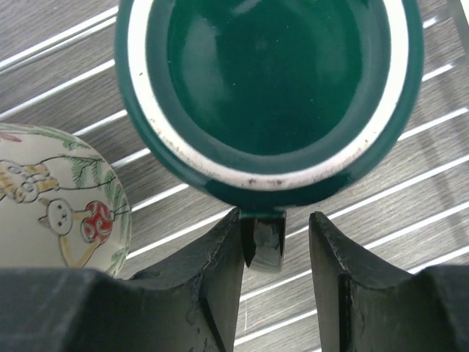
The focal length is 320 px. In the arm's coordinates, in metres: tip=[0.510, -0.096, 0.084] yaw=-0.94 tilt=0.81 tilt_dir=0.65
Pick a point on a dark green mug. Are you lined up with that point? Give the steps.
Dark green mug: pixel (270, 84)
Spot straight below the gripper: (276, 218)
Offset right in the picture ≈ 0.000 m
Offset up in the picture ≈ 0.052 m
Picture right, in the arm's axes = (cos(yaw), sin(yaw)) = (cos(-0.94), sin(-0.94)) = (0.590, -0.808)
Picture up, in the arm's axes = (-sin(yaw), cos(yaw)) = (0.808, 0.590)
Move = offset right * picture right + offset up * picture up = 0.000 * (0.590, -0.808) + 0.052 * (0.808, 0.590) = (0.042, 0.031) m
Target = tip + move = (0.510, -0.096) + (0.042, 0.031) = (0.552, -0.065) m
Distance to move = sqrt(0.042^2 + 0.031^2) = 0.052 m
Lined up (within 0.02 m)? 0.052 >= 0.02, so no
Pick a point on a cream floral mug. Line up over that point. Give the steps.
Cream floral mug: pixel (54, 210)
Spot straight below the gripper: (276, 218)
Offset right in the picture ≈ -0.082 m
Offset up in the picture ≈ 0.009 m
Picture right, in the arm's axes = (cos(yaw), sin(yaw)) = (cos(-0.94), sin(-0.94)) = (0.590, -0.808)
Picture up, in the arm's axes = (-sin(yaw), cos(yaw)) = (0.808, 0.590)
Move = offset right * picture right + offset up * picture up = -0.082 * (0.590, -0.808) + 0.009 * (0.808, 0.590) = (-0.041, 0.072) m
Target = tip + move = (0.510, -0.096) + (-0.041, 0.072) = (0.469, -0.024) m
Distance to move = sqrt((-0.041)^2 + 0.072^2) = 0.083 m
Lined up before moving (within 0.02 m)? 0.083 >= 0.02, so no
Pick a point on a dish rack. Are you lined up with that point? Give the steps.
Dish rack: pixel (408, 203)
Spot straight below the gripper: (276, 218)
Offset right in the picture ≈ 0.086 m
Offset up in the picture ≈ -0.002 m
Picture right, in the arm's axes = (cos(yaw), sin(yaw)) = (cos(-0.94), sin(-0.94)) = (0.590, -0.808)
Picture up, in the arm's axes = (-sin(yaw), cos(yaw)) = (0.808, 0.590)
Move = offset right * picture right + offset up * picture up = 0.086 * (0.590, -0.808) + (-0.002) * (0.808, 0.590) = (0.049, -0.071) m
Target = tip + move = (0.510, -0.096) + (0.049, -0.071) = (0.559, -0.167) m
Distance to move = sqrt(0.049^2 + (-0.071)^2) = 0.086 m
Lined up (within 0.02 m)? 0.086 >= 0.02, so no
